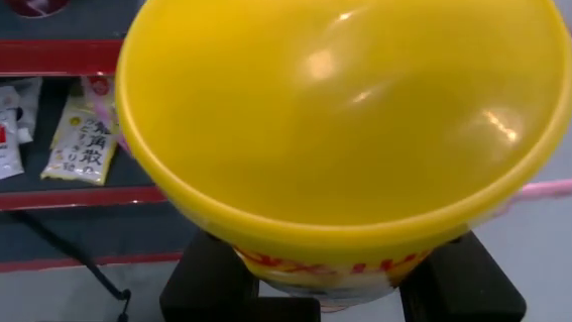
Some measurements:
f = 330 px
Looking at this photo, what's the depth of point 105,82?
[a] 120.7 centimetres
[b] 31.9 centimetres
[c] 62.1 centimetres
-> [c] 62.1 centimetres
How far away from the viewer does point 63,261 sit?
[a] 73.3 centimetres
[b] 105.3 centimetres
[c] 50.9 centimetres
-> [b] 105.3 centimetres
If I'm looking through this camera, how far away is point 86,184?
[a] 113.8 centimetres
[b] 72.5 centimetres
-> [b] 72.5 centimetres
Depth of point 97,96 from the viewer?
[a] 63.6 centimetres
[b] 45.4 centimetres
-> [a] 63.6 centimetres
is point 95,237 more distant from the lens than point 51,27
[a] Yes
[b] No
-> [a] Yes
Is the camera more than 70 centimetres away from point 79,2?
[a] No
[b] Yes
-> [a] No
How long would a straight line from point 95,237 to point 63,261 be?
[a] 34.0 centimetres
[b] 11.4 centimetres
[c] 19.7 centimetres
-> [b] 11.4 centimetres
